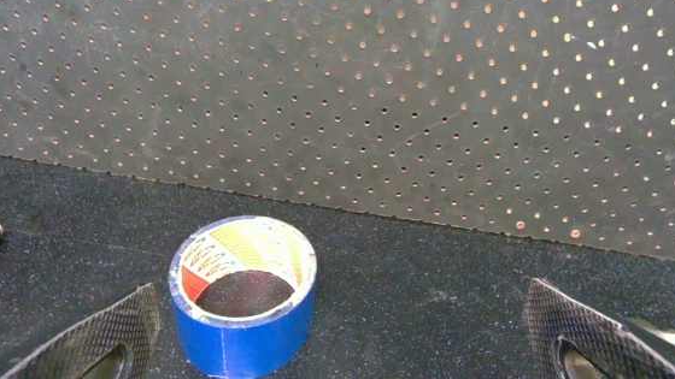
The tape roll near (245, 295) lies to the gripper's left.
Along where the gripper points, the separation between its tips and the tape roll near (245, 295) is 12.9cm.
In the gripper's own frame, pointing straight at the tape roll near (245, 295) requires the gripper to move down.
